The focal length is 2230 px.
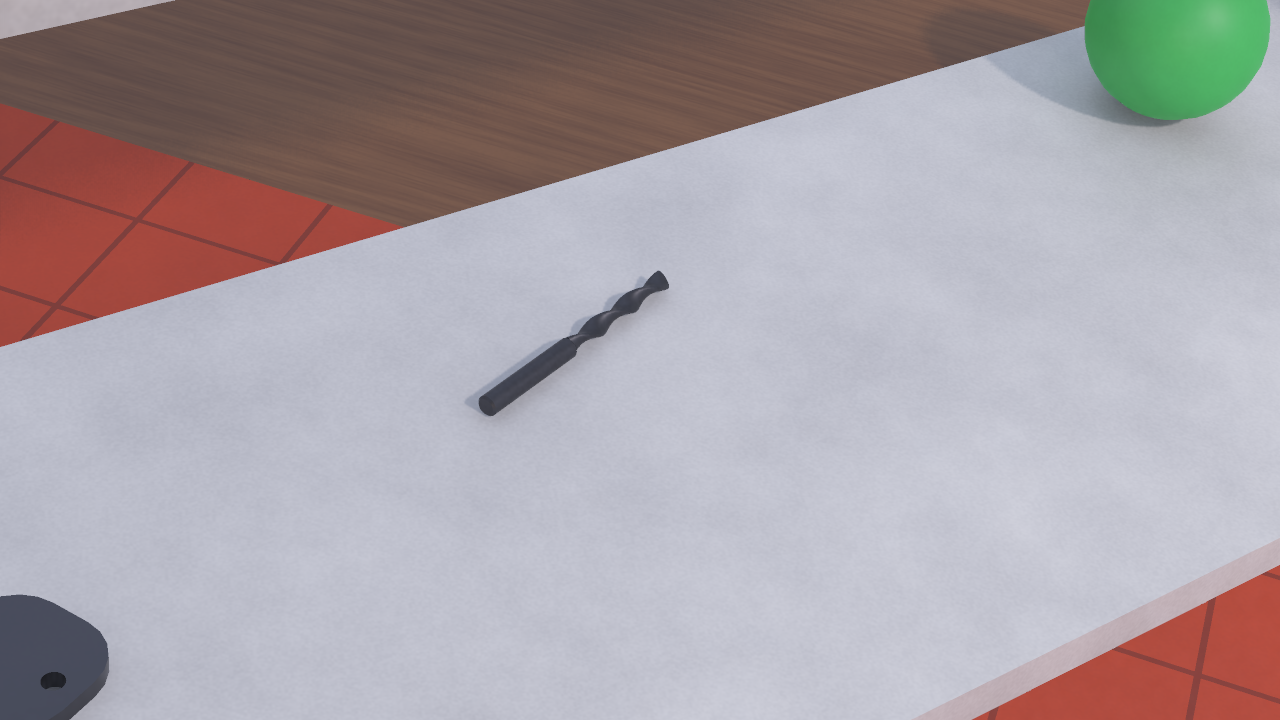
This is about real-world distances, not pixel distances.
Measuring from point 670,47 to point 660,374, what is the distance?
0.140m

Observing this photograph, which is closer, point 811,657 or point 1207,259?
point 811,657

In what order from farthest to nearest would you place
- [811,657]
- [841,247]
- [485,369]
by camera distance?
[841,247] > [485,369] > [811,657]

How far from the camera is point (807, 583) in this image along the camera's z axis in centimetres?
39.8

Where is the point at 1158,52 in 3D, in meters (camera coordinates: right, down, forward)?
(0.119, -0.070, 0.510)

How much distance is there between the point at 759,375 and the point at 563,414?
42mm

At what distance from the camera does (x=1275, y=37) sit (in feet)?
1.890

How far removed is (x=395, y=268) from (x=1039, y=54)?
0.188m

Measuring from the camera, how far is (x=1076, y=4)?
596mm

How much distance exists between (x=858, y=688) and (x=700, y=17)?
236 millimetres

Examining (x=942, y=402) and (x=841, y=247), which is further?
(x=841, y=247)

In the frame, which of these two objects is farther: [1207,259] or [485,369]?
[1207,259]

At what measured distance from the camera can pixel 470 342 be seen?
43.9 centimetres

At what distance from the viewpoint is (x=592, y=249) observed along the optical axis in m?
0.468

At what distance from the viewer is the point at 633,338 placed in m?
0.446

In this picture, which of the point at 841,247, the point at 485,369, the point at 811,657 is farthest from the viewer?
the point at 841,247

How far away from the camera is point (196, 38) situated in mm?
529

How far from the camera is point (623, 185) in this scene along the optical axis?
0.487 meters

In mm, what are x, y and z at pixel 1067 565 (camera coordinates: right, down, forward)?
(79, 38, 410)

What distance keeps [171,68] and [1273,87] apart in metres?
0.269

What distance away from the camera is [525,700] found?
36.8 cm

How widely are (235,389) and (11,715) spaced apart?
90 mm

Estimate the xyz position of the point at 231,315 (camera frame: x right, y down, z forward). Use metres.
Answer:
(-0.080, -0.009, 0.436)
